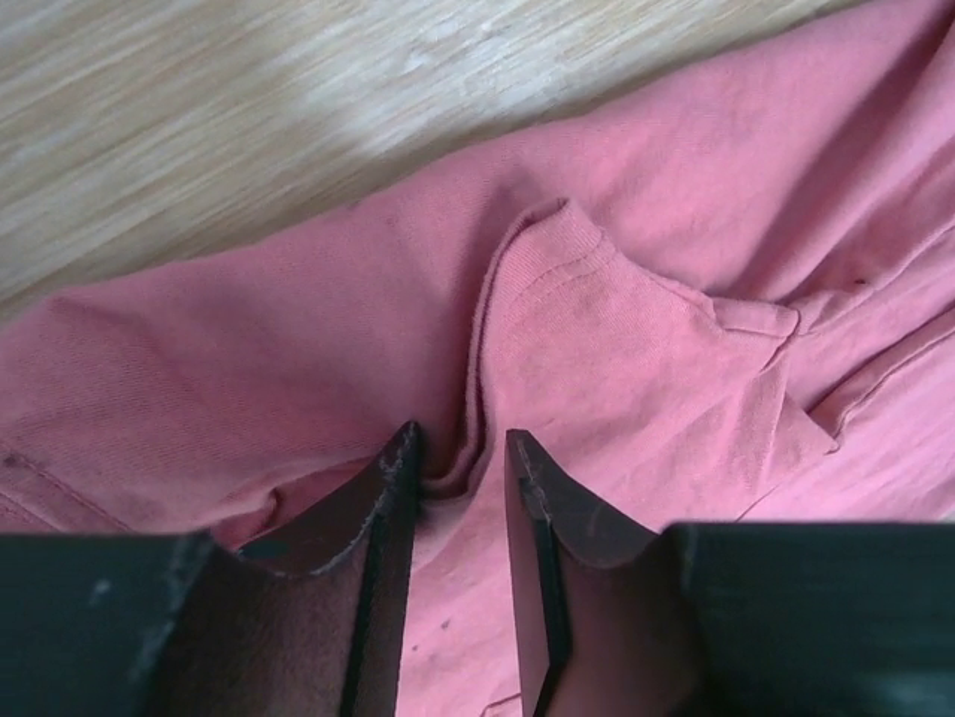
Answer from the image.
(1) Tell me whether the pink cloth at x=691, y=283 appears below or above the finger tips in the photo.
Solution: Above
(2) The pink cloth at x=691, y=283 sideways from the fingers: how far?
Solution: Right 64 millimeters
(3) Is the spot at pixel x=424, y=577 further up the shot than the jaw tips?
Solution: No
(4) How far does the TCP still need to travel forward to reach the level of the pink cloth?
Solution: 41 millimeters
